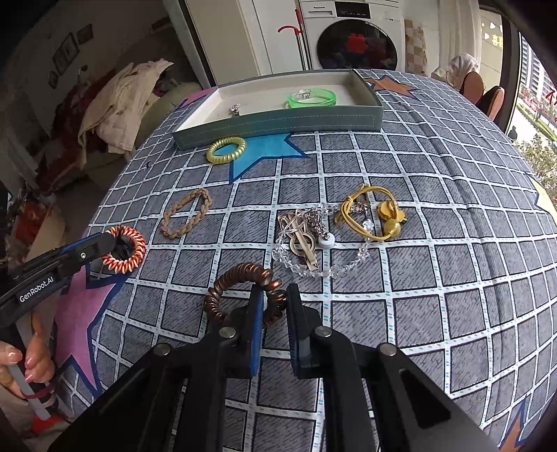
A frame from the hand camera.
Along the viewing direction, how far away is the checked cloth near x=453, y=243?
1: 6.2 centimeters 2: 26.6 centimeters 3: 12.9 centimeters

3

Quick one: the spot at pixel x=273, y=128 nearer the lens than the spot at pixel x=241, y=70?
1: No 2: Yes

2

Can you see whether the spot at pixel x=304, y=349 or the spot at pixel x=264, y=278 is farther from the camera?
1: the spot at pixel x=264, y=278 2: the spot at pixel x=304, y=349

1

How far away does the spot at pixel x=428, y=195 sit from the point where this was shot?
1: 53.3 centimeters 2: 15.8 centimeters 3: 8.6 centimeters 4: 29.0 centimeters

2

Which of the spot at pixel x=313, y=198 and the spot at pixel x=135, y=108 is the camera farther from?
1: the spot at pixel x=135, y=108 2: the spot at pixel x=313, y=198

1

